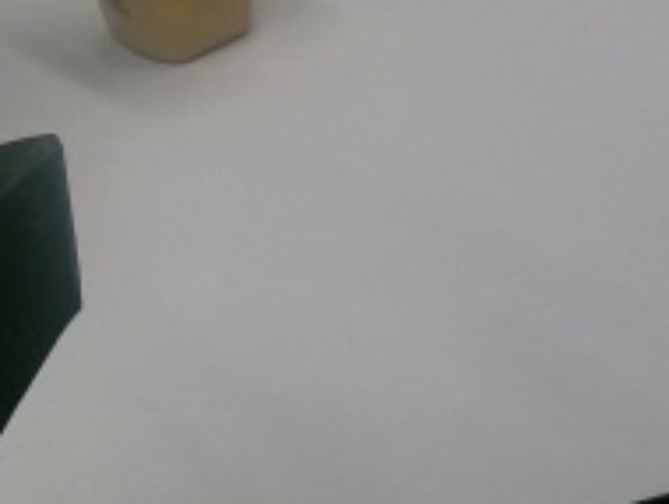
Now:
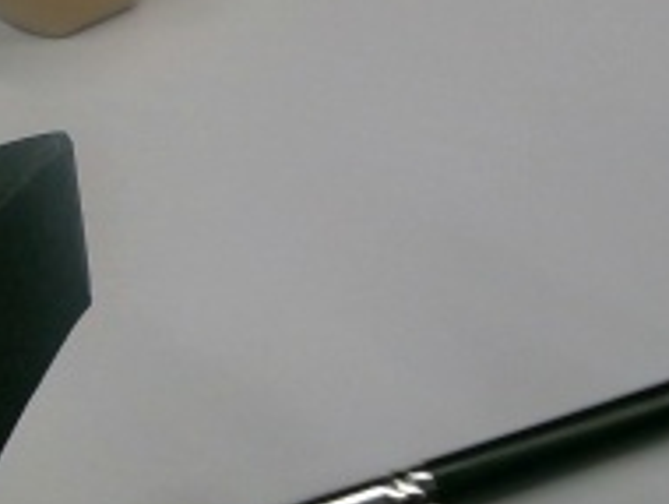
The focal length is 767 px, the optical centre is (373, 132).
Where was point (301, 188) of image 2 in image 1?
[423, 221]
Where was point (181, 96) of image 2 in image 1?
[298, 124]
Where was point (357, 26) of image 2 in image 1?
[471, 54]
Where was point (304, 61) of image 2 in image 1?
[419, 90]
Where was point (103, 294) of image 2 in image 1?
[231, 324]
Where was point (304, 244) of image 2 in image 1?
[429, 281]
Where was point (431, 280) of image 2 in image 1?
[563, 323]
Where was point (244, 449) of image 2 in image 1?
[379, 494]
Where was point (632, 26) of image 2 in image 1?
out of view
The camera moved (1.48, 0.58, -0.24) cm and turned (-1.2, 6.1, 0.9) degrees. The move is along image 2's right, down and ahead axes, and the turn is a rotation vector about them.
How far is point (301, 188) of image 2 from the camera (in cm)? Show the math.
Same point in image 1: (423, 221)
Lens distortion: small
Without the rotation = (423, 221) rotated by (1.2, -6.1, -0.9) degrees = (342, 204)
Shift in x = 342 − 301 = 41 px
Pixels from centre = 342 − 373 = -31 px
Depth = (focal length × move right − pixels from centre × move ahead) / shift = (767 × 1.48 − (-31) × (-0.24)) / 41 = (1135.16 − 7.44) / 41 = 1127.72 / 41 = 27.5 cm
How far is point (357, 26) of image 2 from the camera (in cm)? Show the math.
Same point in image 1: (471, 54)
Lens distortion: small
Without the rotation = (471, 54) rotated by (1.2, -6.1, -0.9) degrees = (388, 38)
Shift in x = 388 − 357 = 31 px
Pixels from centre = 388 − 373 = 15 px
Depth = (focal length × move right − pixels from centre × move ahead) / shift = (767 × 1.48 − 15 × (-0.24)) / 31 = (1135.16 − (-3.6)) / 31 = 1138.76 / 31 = 36.7 cm
